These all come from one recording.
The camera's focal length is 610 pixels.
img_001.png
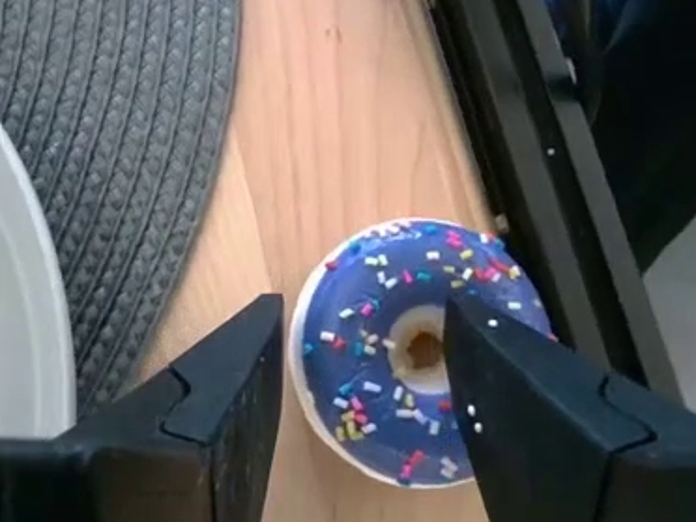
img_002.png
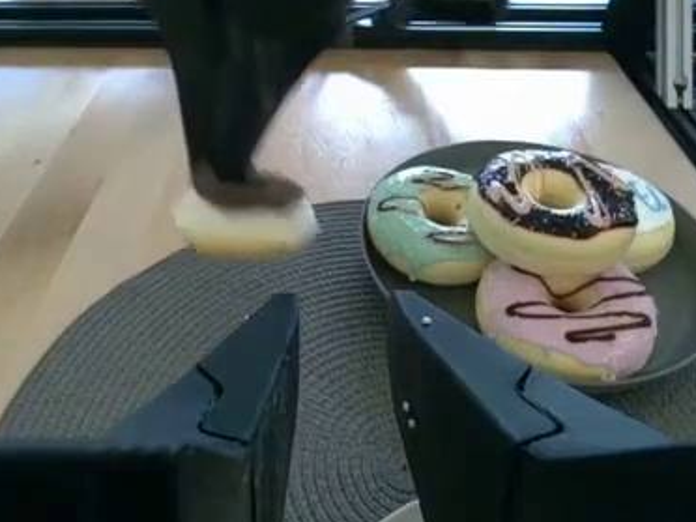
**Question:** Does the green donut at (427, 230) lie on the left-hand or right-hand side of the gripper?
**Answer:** Right

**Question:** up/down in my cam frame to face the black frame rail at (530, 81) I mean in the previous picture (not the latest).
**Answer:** Up

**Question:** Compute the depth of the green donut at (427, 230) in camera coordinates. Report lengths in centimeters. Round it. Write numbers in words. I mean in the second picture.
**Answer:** Thirty-three centimetres

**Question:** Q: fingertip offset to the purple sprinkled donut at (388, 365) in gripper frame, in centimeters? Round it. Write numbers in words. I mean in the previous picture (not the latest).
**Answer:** Right: one centimetre, down: one centimetre and forward: zero centimetres

